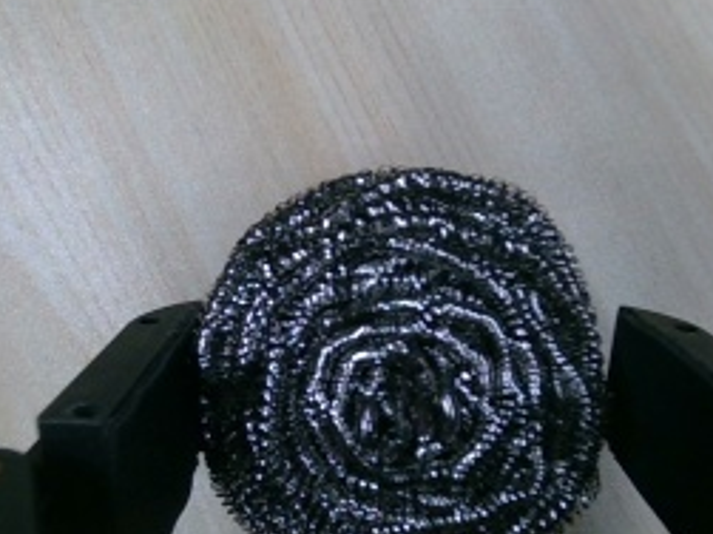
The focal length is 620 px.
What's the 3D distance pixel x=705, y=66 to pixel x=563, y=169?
about 33 mm
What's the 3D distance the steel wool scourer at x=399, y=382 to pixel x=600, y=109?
about 69 mm
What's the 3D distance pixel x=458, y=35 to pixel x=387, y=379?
about 71 mm
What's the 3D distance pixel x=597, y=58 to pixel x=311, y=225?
about 70 mm
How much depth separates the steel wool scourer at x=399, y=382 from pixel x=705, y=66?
about 35 mm
